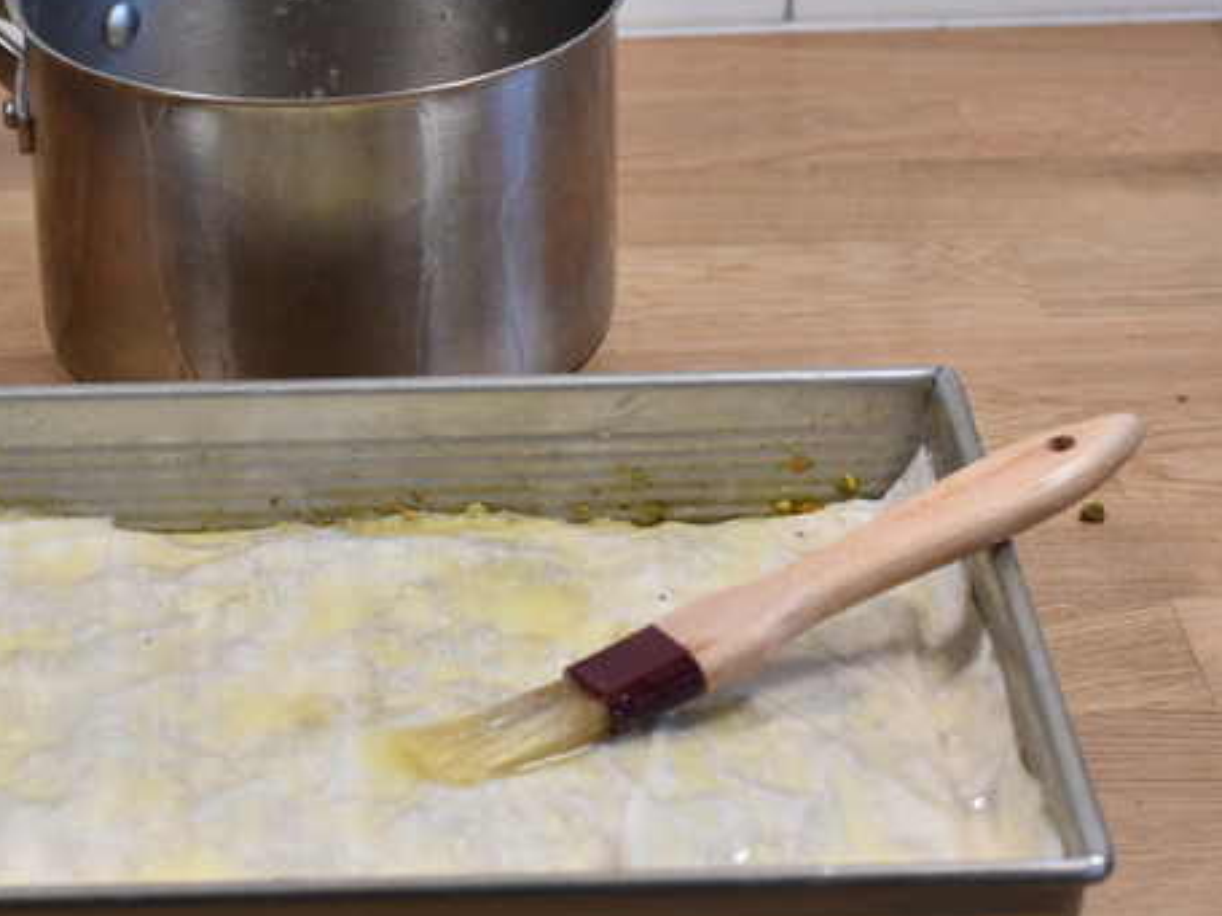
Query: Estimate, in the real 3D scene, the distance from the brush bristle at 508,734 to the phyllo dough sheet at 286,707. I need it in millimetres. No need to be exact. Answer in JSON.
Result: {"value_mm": 57}
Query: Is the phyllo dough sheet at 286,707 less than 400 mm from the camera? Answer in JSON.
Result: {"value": false}
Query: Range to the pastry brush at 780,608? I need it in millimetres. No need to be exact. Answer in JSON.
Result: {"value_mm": 912}
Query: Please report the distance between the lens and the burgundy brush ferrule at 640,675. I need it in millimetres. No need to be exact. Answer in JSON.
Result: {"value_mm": 897}
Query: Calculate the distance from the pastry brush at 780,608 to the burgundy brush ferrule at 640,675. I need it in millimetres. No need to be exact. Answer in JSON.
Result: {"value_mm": 39}
